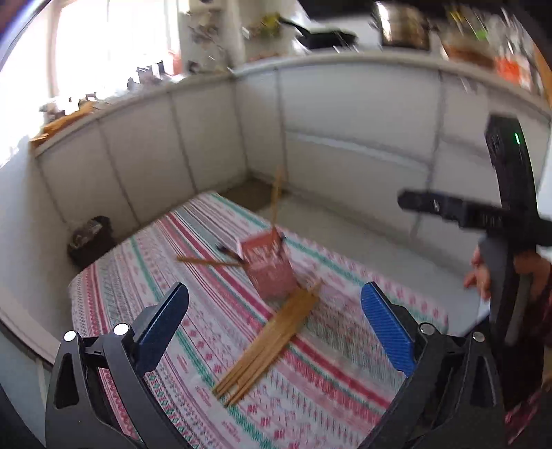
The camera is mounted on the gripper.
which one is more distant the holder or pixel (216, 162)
pixel (216, 162)
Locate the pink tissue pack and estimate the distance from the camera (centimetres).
I can't spot any pink tissue pack.
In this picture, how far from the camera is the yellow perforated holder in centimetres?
I can't find the yellow perforated holder in this picture.
